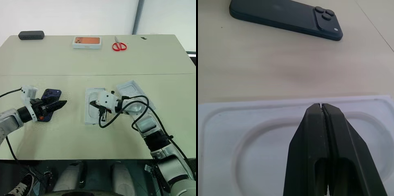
Q1. Camera-to-insert at 259,142 range?
A1. Close to 12.3 centimeters.

Q2. Which one's further back, the point at 239,17 or the point at 239,185?
A2. The point at 239,17 lies farther out.

Q3. Nearer to camera: the point at 234,121, or the point at 364,19?
A3. The nearer one is the point at 234,121.

Q4. Estimate the camera's range to the point at 245,14.
A4. 20.5 centimeters.

